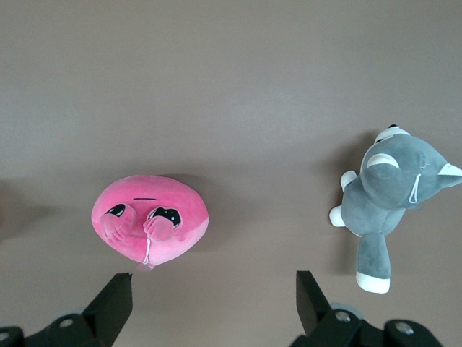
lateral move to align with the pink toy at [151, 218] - 0.094 m to the left.
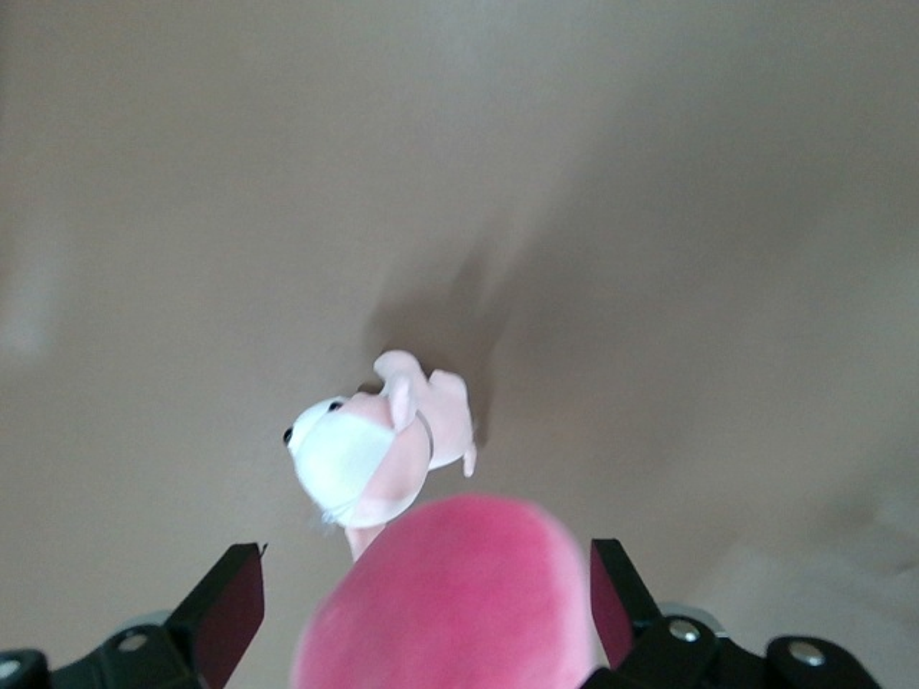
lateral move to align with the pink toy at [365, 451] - 0.059 m to the left.
